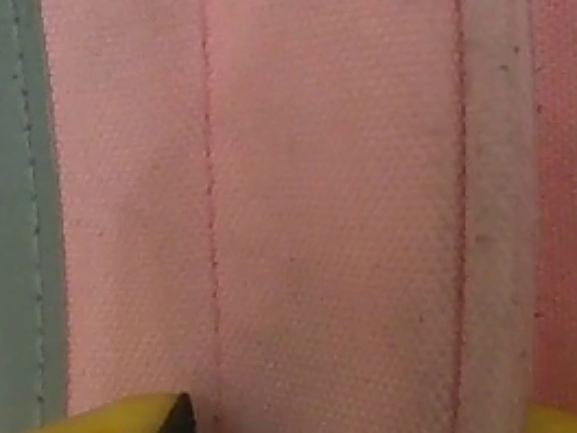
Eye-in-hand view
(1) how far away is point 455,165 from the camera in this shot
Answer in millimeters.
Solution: 76
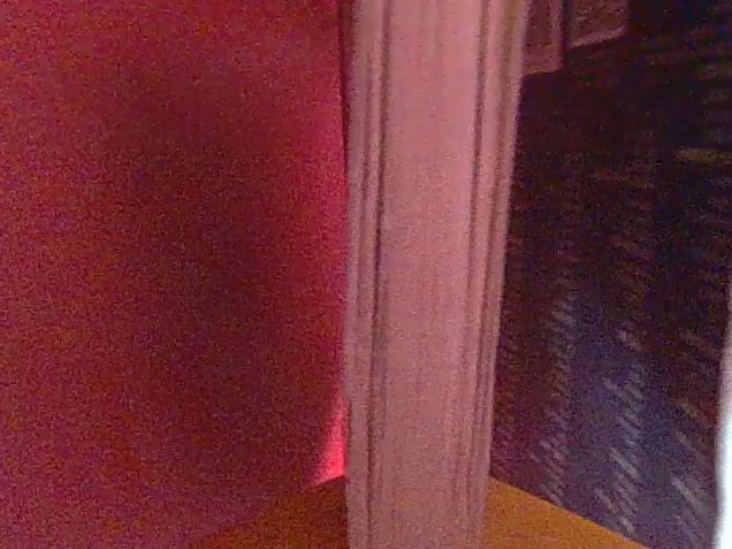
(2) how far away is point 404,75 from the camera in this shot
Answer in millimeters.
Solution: 49
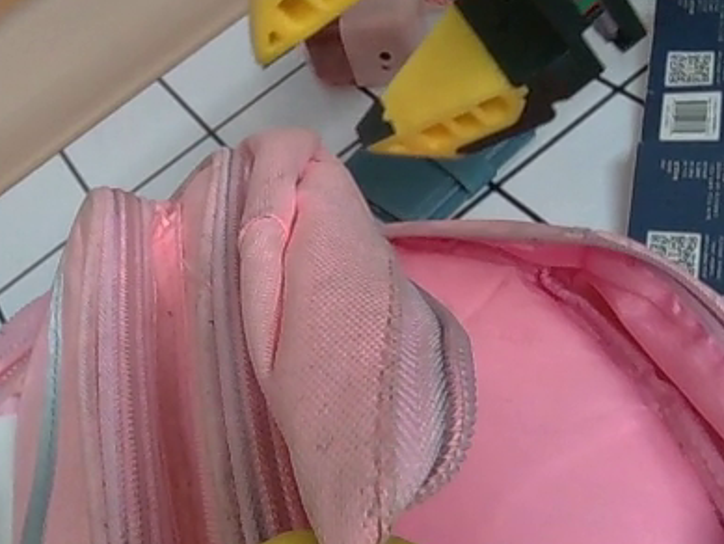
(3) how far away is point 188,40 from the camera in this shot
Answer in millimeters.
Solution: 620
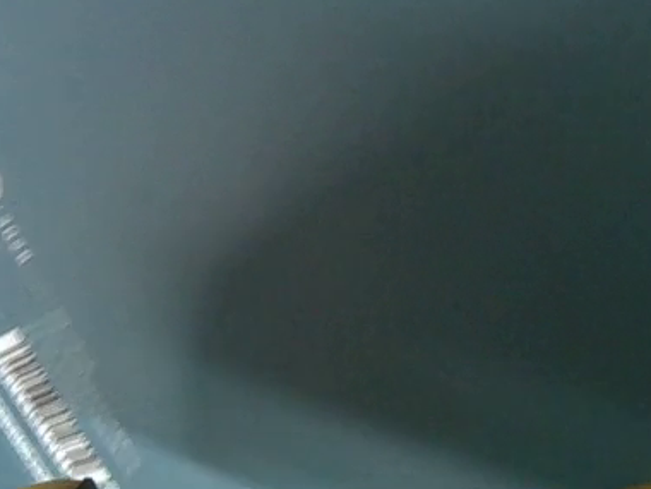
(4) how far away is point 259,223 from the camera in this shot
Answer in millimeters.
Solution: 88
